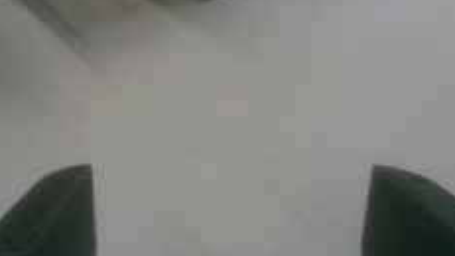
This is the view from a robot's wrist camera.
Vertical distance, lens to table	5.3 inches
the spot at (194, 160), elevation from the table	0.0 inches
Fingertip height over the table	1.8 inches
